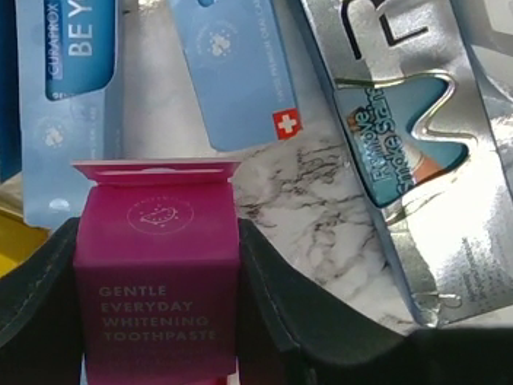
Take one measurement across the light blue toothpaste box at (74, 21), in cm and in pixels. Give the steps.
Real size ≈ 4.0 cm
Edge pixels: (18, 24), (120, 19)
Size in pixels = sqrt((120 - 18)^2 + (24 - 19)^2) = 102 px
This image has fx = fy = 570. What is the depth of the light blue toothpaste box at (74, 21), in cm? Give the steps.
Distance from the camera = focal length * real size / size in pixels = 570 * 4.0 / 102 = 22.4 cm
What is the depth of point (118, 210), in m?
0.131
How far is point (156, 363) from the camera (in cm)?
13.2
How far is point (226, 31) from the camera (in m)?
0.214
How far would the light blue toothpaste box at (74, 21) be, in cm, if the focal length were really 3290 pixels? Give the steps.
Distance from the camera = focal length * real size / size in pixels = 3290 * 4.0 / 102 = 129.0 cm
